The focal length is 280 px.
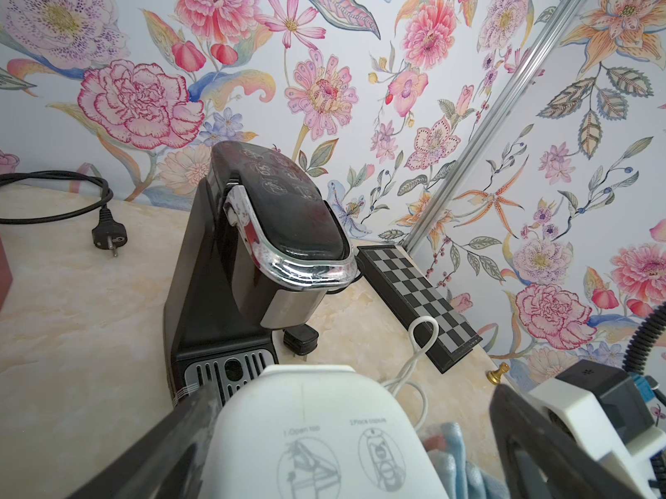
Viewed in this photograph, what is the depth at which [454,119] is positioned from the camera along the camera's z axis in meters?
0.722

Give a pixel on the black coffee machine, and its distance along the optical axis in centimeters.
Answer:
(262,242), 19.9 centimeters

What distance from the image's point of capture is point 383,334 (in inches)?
21.41

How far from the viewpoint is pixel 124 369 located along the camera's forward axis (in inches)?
12.64

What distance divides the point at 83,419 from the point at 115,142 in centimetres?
39.0

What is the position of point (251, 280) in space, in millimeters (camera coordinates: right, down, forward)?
(-62, 22, 225)

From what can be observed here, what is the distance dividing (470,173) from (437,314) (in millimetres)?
442

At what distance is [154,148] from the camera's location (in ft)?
1.663

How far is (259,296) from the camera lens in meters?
0.225

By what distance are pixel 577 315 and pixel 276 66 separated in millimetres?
777

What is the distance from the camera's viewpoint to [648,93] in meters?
0.507

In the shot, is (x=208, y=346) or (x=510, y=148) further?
(x=510, y=148)

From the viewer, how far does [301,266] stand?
20.1cm

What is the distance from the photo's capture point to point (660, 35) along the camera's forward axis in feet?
1.631

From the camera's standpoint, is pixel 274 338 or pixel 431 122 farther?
pixel 431 122

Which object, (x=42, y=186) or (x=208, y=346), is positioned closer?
(x=208, y=346)

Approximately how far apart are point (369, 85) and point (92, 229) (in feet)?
1.746

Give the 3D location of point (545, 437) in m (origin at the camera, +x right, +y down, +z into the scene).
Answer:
(0.055, 0.045, 0.069)
